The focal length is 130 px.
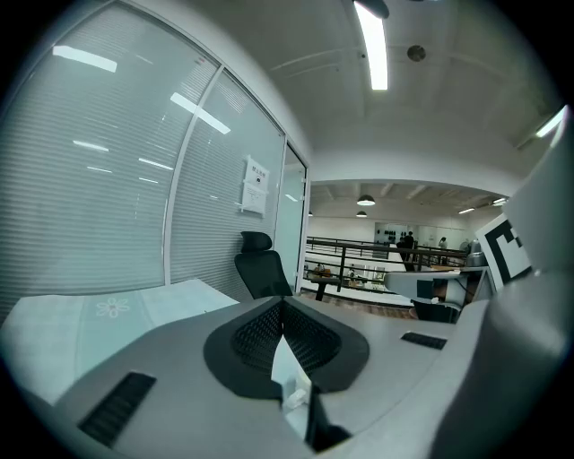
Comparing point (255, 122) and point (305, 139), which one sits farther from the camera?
point (305, 139)

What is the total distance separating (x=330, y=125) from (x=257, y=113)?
2120mm

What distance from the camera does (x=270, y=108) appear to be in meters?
1.250

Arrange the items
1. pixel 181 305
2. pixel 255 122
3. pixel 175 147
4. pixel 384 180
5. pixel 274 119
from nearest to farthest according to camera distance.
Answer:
pixel 181 305, pixel 175 147, pixel 255 122, pixel 274 119, pixel 384 180

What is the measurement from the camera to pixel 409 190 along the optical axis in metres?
3.785

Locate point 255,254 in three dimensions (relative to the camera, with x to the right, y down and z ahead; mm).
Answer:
(-242, 197, 1068)

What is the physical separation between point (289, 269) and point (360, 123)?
10.490 ft

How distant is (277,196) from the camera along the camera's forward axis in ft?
5.128

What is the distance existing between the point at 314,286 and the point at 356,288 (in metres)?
0.873

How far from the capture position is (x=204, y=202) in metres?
0.801

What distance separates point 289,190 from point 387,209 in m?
4.417

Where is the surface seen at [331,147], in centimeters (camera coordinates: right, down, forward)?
(93.3, -166.8, 242.6)

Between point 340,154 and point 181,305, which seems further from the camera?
point 340,154

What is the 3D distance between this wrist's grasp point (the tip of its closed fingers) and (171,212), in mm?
815

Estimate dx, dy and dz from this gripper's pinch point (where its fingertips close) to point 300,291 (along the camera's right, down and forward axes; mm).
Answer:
(277, 1151, 2373)

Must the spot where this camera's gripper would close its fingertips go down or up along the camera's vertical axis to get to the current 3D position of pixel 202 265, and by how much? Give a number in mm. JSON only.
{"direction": "down", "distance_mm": 188}

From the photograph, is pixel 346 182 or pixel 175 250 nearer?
pixel 175 250

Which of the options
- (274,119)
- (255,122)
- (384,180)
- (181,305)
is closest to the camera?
(181,305)

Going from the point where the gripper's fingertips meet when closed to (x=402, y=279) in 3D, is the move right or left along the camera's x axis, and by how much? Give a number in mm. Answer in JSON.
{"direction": "right", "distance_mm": 133}

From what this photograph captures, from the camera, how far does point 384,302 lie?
1857 mm

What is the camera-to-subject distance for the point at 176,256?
65.3cm

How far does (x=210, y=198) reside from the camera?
0.834 meters

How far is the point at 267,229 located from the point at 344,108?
2818 mm

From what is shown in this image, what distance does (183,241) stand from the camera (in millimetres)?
693

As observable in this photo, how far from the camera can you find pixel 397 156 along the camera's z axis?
6.053ft

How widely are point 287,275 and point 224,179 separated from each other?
1.705m

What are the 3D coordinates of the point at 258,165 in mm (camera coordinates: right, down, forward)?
(-252, -613, 1208)
